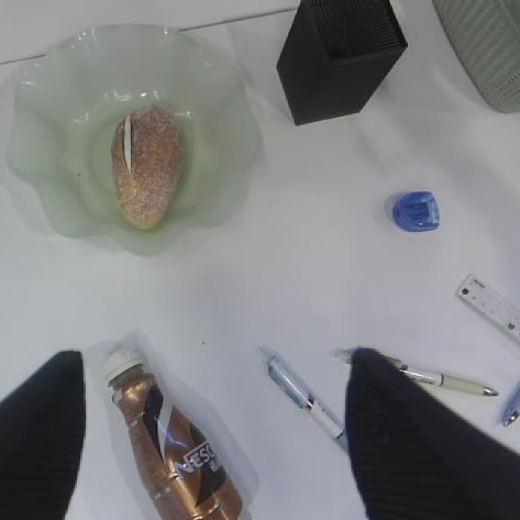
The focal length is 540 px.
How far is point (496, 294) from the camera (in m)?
0.516
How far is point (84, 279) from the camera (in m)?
0.481
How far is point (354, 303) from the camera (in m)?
0.499
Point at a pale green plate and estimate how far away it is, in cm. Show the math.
Pixel: (111, 70)
Opposite edges: (15, 113), (253, 160)
Apparent size = √((253 − 15)² + (160 − 113)²) = 243 px
True size ≈ 21.0 cm
Depth = focal length × true size / apparent size = 540 × 21.0 / 243 = 46.7 cm
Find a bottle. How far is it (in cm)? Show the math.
Pixel: (191, 491)
Opposite edges: (137, 465), (198, 429)
Apparent size = √((198 − 137)² + (465 − 429)²) = 71 px
True size ≈ 5.2 cm
Depth = focal length × true size / apparent size = 540 × 5.2 / 71 = 39.5 cm
